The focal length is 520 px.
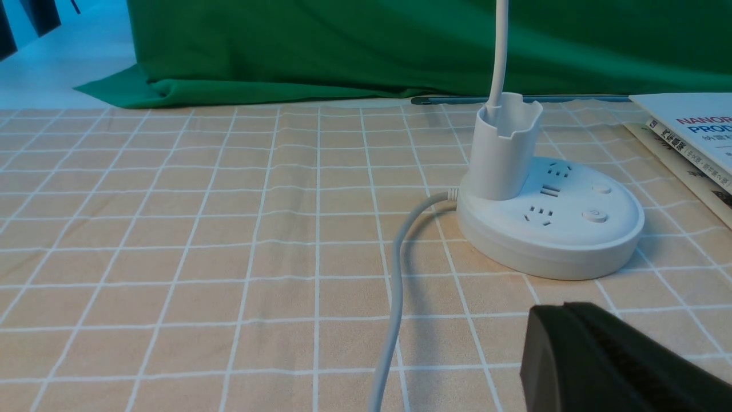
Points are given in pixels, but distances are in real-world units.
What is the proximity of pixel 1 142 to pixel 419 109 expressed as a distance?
1.404 feet

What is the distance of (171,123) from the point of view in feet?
1.793

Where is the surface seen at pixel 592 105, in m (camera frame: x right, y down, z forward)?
(0.255, -0.123, 0.592)

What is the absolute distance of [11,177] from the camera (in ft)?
1.506

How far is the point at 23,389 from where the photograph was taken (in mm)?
283

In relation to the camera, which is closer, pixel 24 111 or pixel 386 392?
pixel 386 392

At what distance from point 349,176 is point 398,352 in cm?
19.9

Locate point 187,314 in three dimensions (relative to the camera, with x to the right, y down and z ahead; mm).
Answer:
(-115, 65, 330)

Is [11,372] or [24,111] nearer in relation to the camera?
[11,372]

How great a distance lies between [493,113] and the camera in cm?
36.7

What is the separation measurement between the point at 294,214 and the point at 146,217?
118mm

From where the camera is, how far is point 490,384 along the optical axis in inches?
11.36

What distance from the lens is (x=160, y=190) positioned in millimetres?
444

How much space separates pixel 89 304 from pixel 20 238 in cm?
10.5

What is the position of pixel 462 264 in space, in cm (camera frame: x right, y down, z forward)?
(6.8, 3.7, 37.0)

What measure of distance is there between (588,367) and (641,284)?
0.987ft

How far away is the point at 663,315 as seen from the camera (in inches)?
13.05

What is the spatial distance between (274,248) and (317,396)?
131 millimetres

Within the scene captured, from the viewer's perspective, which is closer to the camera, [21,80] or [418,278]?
[418,278]

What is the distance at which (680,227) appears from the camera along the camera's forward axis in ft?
1.334

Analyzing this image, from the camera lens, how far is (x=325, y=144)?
1.680 feet
